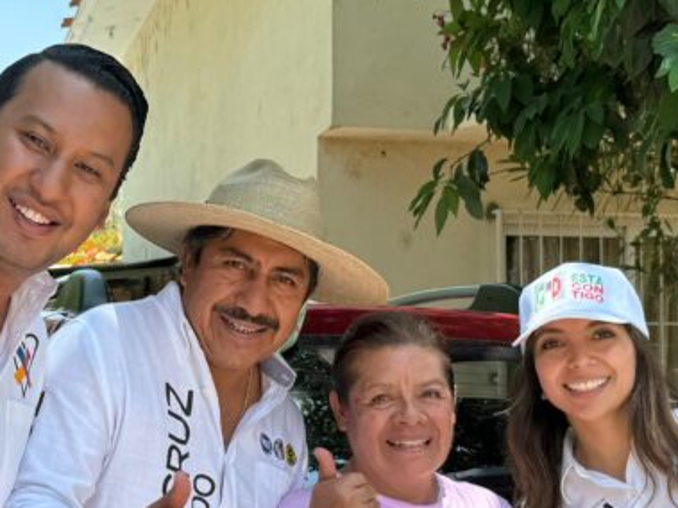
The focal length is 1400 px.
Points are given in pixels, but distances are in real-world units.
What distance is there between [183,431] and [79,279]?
3088 millimetres

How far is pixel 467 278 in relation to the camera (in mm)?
9799

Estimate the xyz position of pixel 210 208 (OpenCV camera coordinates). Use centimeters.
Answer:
(-23, -8, 245)

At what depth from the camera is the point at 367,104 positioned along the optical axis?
923cm

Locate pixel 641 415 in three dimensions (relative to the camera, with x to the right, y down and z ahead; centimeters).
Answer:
(55, 30, 260)

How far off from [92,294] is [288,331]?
2639 mm

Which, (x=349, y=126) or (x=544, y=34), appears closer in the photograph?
(x=544, y=34)

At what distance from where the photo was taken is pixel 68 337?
7.83 feet

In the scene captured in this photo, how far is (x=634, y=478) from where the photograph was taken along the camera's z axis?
259cm

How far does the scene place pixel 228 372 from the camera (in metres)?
2.46

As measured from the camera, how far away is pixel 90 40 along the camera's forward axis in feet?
59.1

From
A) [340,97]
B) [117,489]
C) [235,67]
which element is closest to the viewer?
[117,489]

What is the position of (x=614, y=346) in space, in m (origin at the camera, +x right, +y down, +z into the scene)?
(0.50, 0.17, 2.62)

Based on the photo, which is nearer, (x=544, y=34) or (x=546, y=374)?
(x=546, y=374)

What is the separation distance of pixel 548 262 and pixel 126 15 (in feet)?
26.8

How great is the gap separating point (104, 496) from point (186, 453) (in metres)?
0.16

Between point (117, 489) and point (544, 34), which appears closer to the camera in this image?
point (117, 489)

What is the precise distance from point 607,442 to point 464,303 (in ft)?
13.8

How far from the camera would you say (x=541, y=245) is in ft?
32.8

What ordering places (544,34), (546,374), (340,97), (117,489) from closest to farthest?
(117,489) → (546,374) → (544,34) → (340,97)

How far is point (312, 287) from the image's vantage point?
8.66ft

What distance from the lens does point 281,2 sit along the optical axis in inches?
409

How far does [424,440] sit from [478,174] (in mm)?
3201
